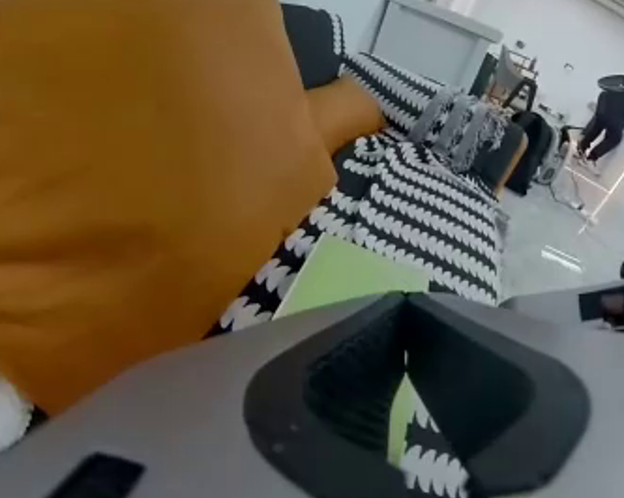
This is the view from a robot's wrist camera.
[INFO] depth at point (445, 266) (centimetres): 45.4
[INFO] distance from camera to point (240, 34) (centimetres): 29.1
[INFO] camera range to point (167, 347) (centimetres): 29.3
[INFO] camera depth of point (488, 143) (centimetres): 59.1
